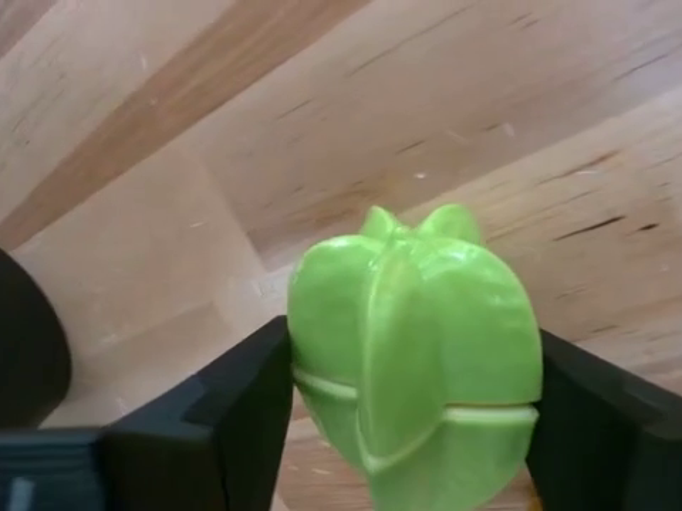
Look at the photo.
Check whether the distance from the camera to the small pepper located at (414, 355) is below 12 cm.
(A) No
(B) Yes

B

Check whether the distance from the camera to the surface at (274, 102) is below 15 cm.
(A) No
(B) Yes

B

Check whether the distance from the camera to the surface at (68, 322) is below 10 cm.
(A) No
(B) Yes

A

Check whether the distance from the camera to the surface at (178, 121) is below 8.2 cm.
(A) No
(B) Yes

A

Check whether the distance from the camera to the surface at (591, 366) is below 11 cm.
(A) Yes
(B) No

A

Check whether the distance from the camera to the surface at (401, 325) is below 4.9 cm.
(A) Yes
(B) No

B

